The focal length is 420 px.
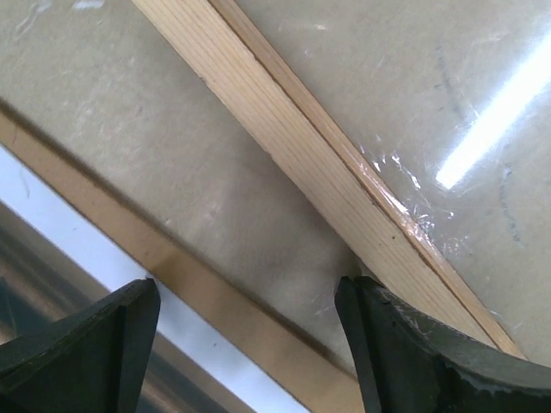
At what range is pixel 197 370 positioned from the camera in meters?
0.163

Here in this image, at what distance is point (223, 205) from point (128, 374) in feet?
0.195

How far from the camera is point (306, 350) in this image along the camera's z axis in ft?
0.520

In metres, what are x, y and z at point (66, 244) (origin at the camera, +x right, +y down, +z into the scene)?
(-0.074, 0.014, 0.148)

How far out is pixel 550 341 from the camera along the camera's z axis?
15.3 centimetres

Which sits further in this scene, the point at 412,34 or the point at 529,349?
the point at 529,349

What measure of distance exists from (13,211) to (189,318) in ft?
0.237

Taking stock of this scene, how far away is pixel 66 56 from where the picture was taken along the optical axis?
0.130 metres

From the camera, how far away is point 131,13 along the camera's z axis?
12.5cm

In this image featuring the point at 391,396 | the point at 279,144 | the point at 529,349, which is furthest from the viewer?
the point at 529,349

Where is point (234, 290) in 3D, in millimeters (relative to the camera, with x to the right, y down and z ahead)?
(-15, 30, 151)

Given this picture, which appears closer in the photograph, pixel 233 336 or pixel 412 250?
pixel 412 250

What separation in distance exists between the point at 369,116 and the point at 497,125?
0.040 m

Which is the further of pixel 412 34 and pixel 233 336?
pixel 233 336

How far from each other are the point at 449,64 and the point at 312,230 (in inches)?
2.62

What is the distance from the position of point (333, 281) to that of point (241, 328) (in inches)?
1.54

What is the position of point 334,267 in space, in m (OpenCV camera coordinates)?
(0.021, 0.021, 0.148)

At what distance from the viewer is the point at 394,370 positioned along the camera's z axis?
10.3cm

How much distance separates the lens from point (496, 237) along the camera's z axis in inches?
5.57

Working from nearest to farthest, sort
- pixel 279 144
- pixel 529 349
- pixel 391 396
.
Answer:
pixel 391 396
pixel 279 144
pixel 529 349

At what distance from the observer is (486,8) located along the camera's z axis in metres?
0.120

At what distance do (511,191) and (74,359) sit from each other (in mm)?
134

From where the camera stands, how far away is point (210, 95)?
13.1 centimetres
